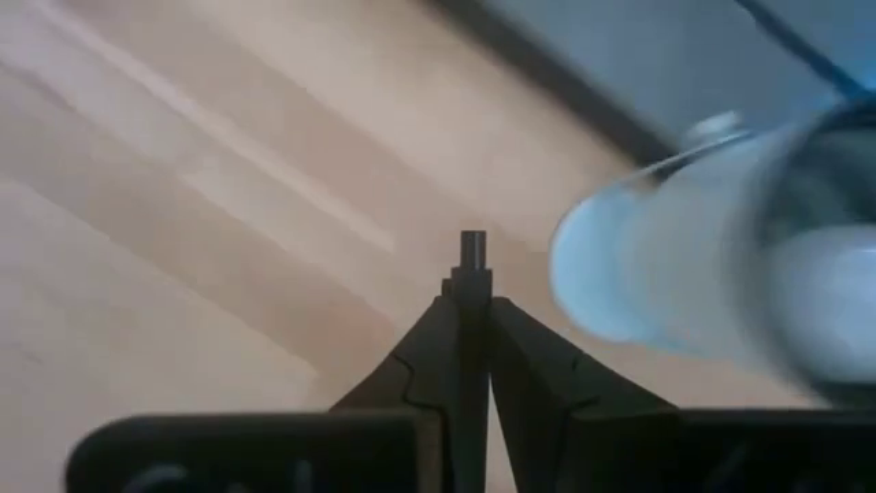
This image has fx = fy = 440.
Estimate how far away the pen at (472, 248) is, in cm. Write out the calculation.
Actual size ≈ 1.1 cm
Opposite edges: (472, 230), (472, 270)
Size in the image = 270 - 230 = 40 px
Distance from the camera = focal length · actual size / size in the image = 440 · 1.1 / 40 = 12.1 cm
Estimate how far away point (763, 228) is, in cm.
15.4
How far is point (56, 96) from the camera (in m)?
0.263
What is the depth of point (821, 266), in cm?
14.5
